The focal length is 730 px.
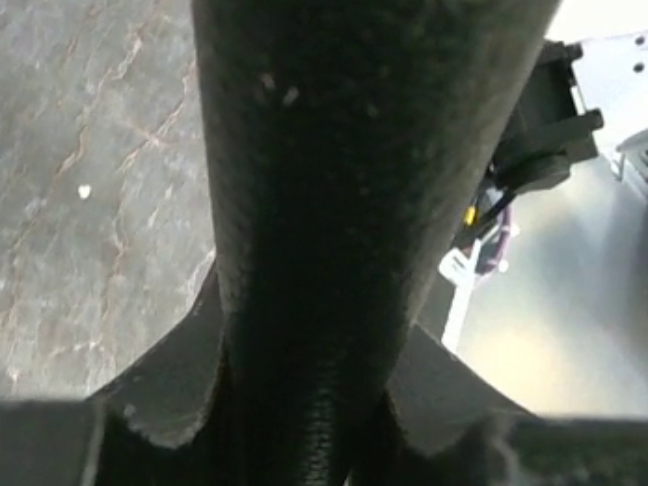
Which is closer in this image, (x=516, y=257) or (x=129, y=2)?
(x=129, y=2)

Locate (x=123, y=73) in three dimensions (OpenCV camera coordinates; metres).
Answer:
(-0.116, -0.098, 0.414)

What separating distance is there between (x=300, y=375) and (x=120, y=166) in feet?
1.135

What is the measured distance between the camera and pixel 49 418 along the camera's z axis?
0.035m

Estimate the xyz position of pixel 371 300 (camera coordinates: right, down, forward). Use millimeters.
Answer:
(4, 5, 62)

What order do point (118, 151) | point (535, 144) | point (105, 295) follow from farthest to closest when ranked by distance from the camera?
point (535, 144) → point (118, 151) → point (105, 295)

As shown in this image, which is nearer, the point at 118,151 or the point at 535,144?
the point at 118,151

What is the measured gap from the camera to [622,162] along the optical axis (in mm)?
850

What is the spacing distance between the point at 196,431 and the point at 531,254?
62.5 centimetres

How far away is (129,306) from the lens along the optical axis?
15.00 inches

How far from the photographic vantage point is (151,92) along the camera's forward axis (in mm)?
424

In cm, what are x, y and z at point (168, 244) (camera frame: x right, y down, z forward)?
(-8.6, 0.1, 40.6)

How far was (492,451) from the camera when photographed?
3.6 centimetres

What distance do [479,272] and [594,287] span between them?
0.613 ft

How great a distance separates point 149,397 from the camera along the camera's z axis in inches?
3.13

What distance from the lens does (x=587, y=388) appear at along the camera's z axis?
65.9cm

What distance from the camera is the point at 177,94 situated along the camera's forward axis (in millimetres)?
437

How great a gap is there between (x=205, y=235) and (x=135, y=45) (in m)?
0.121

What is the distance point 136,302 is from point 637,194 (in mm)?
665

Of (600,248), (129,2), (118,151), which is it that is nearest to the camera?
(118,151)

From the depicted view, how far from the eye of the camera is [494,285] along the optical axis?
1.993ft

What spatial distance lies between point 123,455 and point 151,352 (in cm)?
5.3

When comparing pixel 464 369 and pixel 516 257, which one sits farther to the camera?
pixel 516 257
